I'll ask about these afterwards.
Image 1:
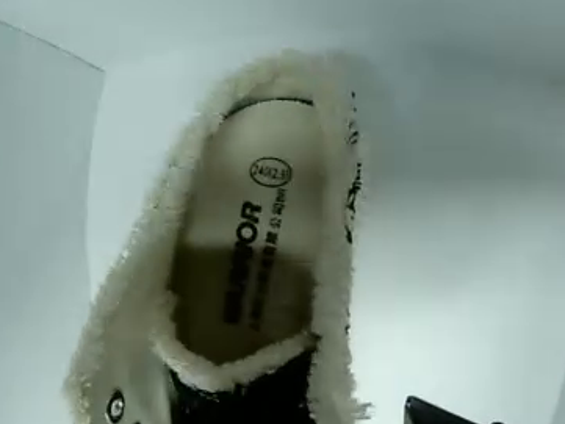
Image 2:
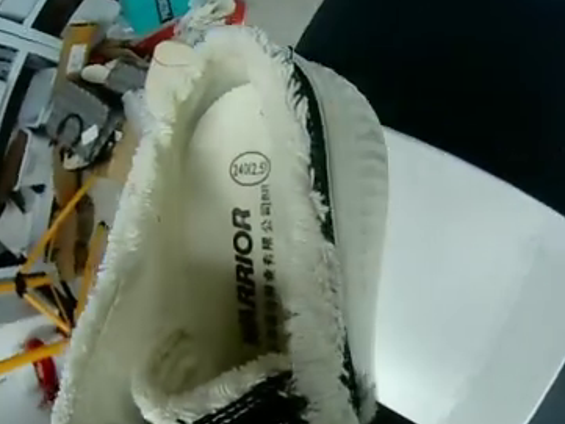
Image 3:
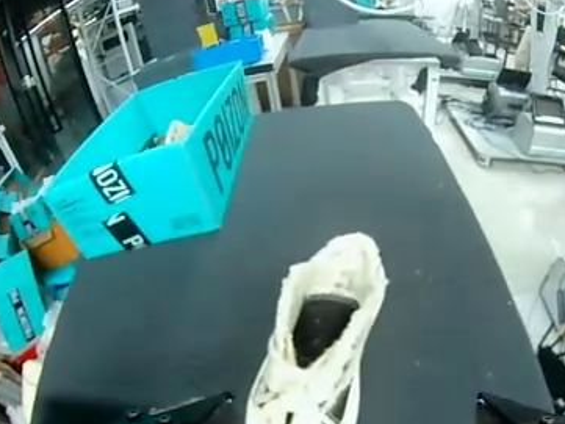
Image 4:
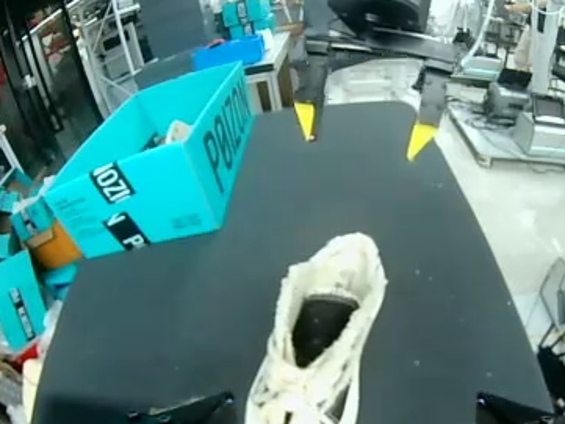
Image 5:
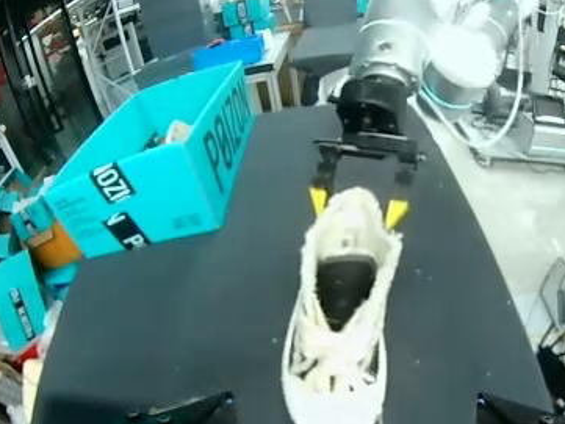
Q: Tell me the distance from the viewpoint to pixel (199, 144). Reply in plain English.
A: Roughly 0.449 m from the viewpoint.
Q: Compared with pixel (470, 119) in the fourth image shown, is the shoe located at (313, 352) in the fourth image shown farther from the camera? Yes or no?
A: No.
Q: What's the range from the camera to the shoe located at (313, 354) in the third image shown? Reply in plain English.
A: It's 0.254 m away.
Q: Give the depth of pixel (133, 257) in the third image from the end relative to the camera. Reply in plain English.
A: Around 0.508 m.
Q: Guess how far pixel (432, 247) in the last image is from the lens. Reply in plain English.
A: Pixel (432, 247) in the last image sits about 0.389 m away.
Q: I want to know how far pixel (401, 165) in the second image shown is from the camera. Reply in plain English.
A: Depth: 0.166 m.
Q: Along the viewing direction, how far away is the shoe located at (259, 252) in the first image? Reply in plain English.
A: 0.133 m, roughly.
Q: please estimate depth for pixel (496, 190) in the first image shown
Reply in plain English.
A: It's 0.141 m away.
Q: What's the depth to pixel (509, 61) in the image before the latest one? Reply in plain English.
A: Maybe 2.572 m.
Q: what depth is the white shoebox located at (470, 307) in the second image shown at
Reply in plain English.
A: I'd say 0.145 m.
